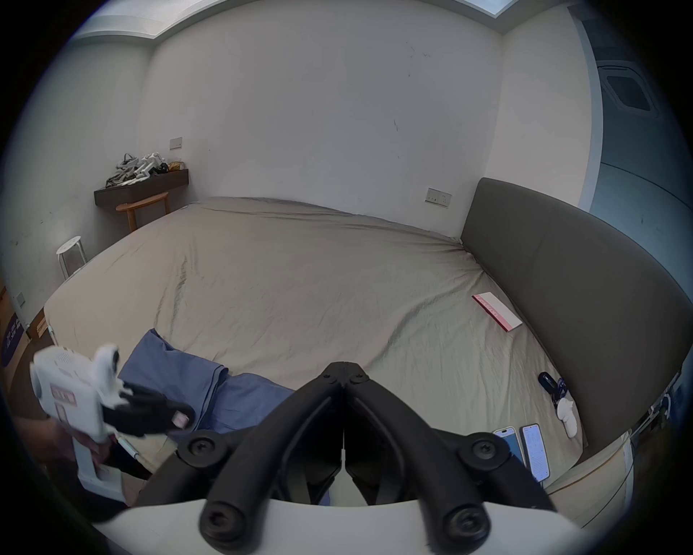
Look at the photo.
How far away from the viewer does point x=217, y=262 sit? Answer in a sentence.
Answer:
The camera sees point x=217, y=262 at a depth of 63.5 centimeters.
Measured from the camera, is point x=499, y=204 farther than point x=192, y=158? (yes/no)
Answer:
No
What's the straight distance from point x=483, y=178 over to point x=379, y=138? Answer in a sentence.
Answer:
The 3D distance between point x=483, y=178 and point x=379, y=138 comes to 73.5 centimeters.
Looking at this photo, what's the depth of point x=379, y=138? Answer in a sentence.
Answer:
The camera sees point x=379, y=138 at a depth of 110.1 centimeters.
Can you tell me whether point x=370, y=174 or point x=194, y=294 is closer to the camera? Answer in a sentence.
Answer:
Checking point x=370, y=174 against point x=194, y=294, the one with less depth is point x=194, y=294.
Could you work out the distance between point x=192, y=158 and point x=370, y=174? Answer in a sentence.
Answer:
As the crow flies, point x=192, y=158 to point x=370, y=174 is 147.6 centimeters.
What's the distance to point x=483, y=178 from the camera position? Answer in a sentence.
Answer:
Relative to the camera, point x=483, y=178 sits at a depth of 105.4 centimeters.
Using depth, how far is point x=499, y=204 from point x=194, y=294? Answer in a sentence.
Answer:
The straight-line distance between point x=499, y=204 and point x=194, y=294 is 142.2 centimeters.
